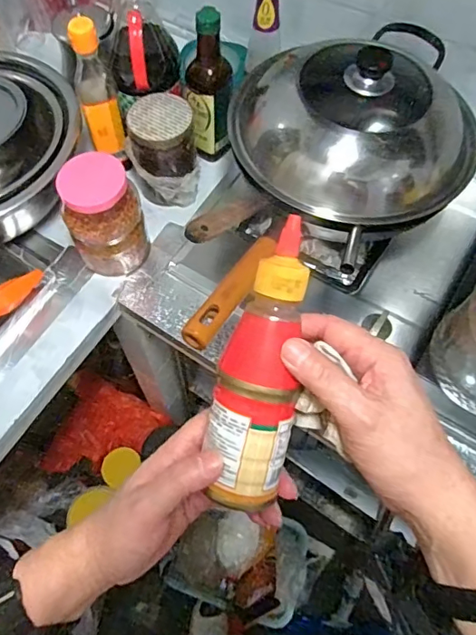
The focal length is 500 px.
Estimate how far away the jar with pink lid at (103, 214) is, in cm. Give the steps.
Endpoints: (87, 152), (116, 277)
Physical span ≈ 18.1 cm
Span in pixels = √((116 - 87)² + (277 - 152)²) = 128 px
Distance from the camera = focal length × physical span / span in pixels = 500 × 18.1 / 128 = 70.7 cm
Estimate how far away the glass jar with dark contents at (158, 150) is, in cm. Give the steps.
Endpoints: (154, 93), (169, 206)
Physical span ≈ 17.6 cm
Span in pixels = √((169 - 154)² + (206 - 93)²) = 114 px
Distance from the camera = focal length × physical span / span in pixels = 500 × 17.6 / 114 = 77.2 cm
